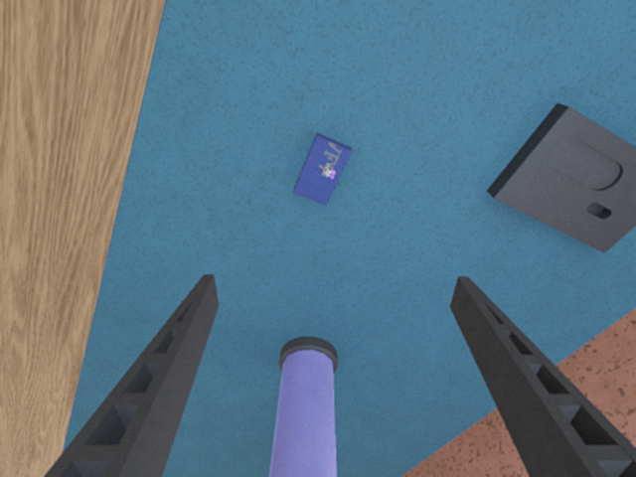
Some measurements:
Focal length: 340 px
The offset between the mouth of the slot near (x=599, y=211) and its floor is 0.013 m.
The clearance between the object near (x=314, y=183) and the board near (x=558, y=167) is 0.161 m.
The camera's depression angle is 58 deg.
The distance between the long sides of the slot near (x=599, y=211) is 0.012 m.
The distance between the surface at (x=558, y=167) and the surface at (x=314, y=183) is 0.252 m.
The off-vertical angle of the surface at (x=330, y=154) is 90 deg.
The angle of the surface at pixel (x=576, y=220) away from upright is 90 deg.
